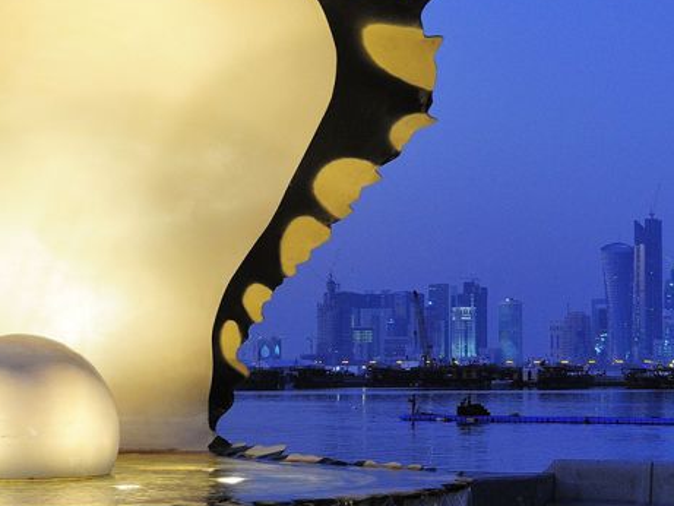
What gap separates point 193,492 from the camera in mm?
9623

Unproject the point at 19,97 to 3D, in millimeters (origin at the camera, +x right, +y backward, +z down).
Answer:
(-2529, -12512, -1243)

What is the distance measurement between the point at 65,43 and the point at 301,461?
380 centimetres

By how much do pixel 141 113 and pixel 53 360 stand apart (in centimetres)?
298

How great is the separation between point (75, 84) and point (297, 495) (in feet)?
15.0

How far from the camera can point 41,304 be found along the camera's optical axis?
41.6 ft

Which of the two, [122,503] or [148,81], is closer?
[122,503]

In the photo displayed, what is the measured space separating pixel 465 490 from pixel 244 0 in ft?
13.8

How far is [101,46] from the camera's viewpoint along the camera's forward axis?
40.9 feet

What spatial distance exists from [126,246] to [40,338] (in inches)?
87.7

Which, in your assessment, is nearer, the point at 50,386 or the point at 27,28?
the point at 50,386

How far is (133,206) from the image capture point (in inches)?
501

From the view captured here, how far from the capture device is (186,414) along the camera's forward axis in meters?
12.7

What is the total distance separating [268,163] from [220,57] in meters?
0.93

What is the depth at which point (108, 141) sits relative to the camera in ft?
41.5

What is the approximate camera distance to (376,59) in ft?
39.4

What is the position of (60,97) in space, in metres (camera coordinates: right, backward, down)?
(-2.21, -12.55, -1.25)

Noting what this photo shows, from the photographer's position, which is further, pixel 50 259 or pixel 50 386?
pixel 50 259

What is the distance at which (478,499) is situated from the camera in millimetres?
15851

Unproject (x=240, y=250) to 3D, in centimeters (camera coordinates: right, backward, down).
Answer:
(-78, -1274, -2)

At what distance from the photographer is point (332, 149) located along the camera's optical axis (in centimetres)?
1244
